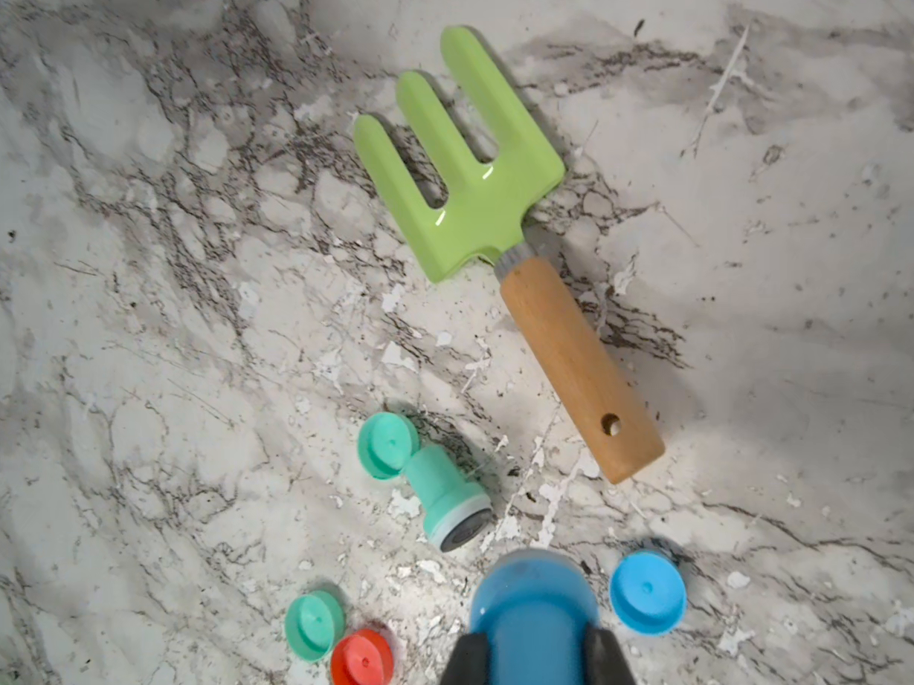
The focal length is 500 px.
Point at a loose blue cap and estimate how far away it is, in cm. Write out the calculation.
Position in the image: (649, 592)
Endpoints: (614, 611), (681, 577)
Span in the image = √((681 - 614)² + (611 - 577)²) = 75 px
True span ≈ 2.7 cm
Depth = focal length · true span / span in the image = 500 · 2.7 / 75 = 18.0 cm
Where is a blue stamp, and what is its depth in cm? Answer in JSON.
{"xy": [534, 678], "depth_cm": 7.8}
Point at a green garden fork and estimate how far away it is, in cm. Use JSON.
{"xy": [477, 185], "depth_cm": 20.5}
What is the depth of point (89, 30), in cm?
29.4
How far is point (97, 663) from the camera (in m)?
0.269
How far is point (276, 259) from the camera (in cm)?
24.3
